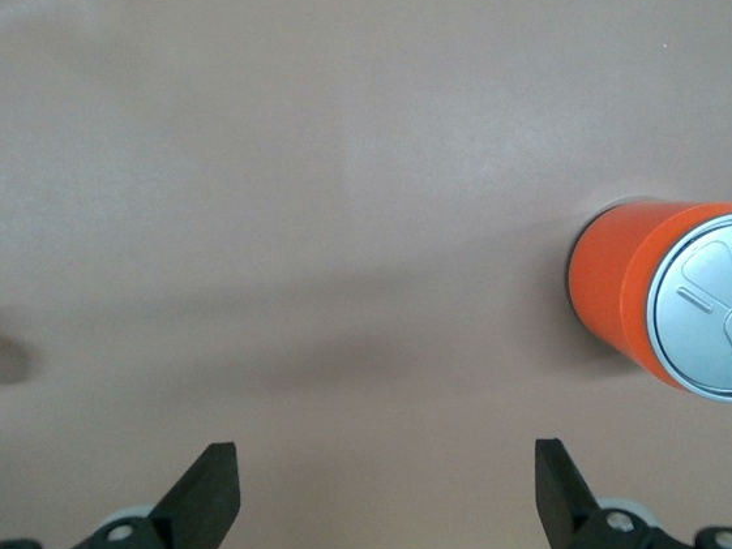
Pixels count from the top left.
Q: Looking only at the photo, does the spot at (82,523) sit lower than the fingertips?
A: Yes.
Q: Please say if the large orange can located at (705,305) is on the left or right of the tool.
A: For the large orange can located at (705,305), it's right.
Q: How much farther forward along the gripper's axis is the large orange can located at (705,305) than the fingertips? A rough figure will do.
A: Close to 26 centimetres.
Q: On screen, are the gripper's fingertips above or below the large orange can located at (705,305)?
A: The gripper's fingertips appear below the large orange can located at (705,305) in the picture.
